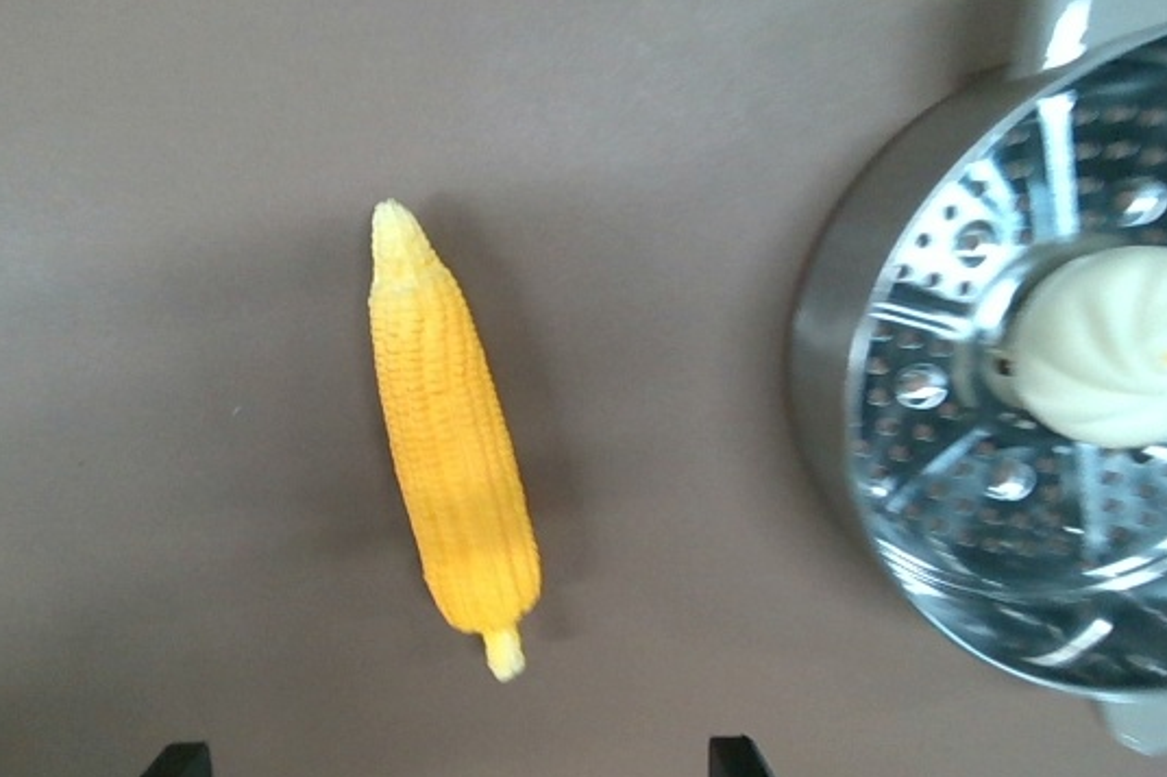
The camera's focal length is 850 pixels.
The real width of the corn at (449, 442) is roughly 4.8 centimeters.
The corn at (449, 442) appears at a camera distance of 33.9 centimeters.
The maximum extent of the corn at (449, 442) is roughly 21.0 centimeters.
